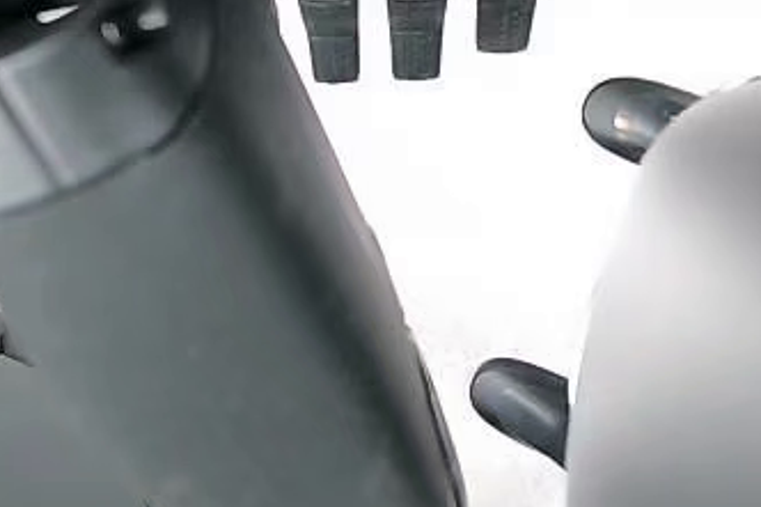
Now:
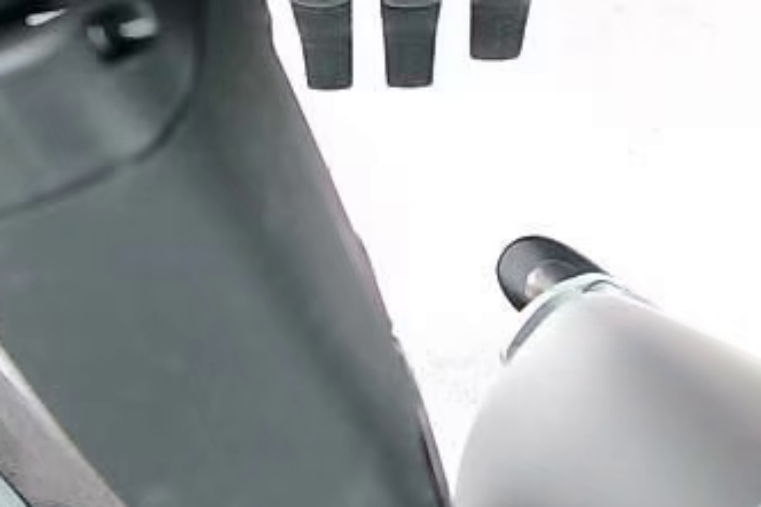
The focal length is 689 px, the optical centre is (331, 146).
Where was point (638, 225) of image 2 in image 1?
[695, 26]
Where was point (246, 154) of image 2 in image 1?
moved
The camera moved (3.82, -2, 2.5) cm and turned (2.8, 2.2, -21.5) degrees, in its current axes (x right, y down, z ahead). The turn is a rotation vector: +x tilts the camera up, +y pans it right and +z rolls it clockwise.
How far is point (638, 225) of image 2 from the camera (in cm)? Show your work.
Same point in image 1: (695, 26)
Lens distortion: small
Corrected for the turn = (695, 26) rotated by (-2.8, -2.2, 21.5) degrees = (673, 195)
Parallax in x = 673 − 638 = 35 px
Pixels from centre = 673 − 331 = 342 px
Depth = (focal length × move right − pixels from centre × move ahead) / parallax = (689 × 3.82 − 342 × 2.5) / 35 = (2631.98 − 855) / 35 = 1776.98 / 35 = 50.8 cm
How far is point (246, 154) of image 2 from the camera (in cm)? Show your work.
Same point in image 1: it moved, so can't triangulate
Depth by eye ≈ 6.7 cm
